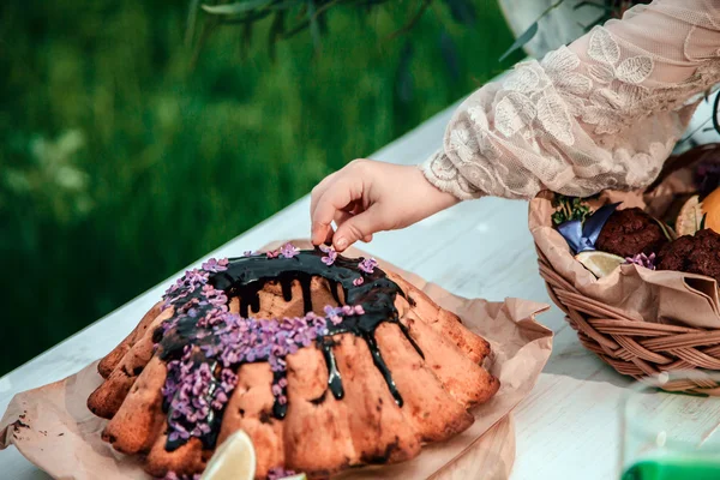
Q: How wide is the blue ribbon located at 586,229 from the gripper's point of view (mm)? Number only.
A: 24
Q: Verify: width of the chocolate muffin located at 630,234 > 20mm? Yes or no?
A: Yes
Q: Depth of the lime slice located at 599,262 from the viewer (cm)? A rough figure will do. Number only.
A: 109
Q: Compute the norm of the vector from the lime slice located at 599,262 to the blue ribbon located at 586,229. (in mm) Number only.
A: 43
